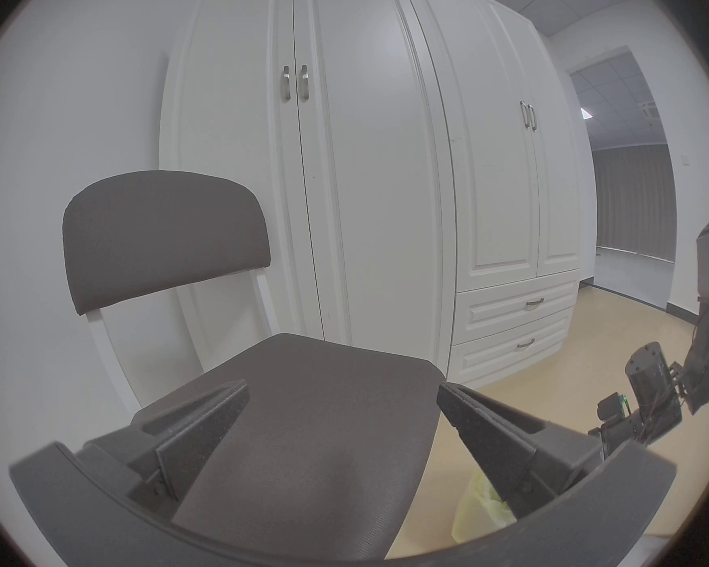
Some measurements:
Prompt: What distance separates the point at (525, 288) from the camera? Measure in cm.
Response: It's roughly 65.1 centimetres from the lens.

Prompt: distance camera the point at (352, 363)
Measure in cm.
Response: Around 33.3 centimetres.

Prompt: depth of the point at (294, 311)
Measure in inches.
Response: It's about 21.0 inches away.

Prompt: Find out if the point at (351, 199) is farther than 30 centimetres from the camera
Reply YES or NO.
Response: YES.

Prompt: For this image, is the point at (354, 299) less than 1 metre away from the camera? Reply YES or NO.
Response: YES.

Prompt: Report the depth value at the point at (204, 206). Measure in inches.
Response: I'd estimate 12.4 inches.

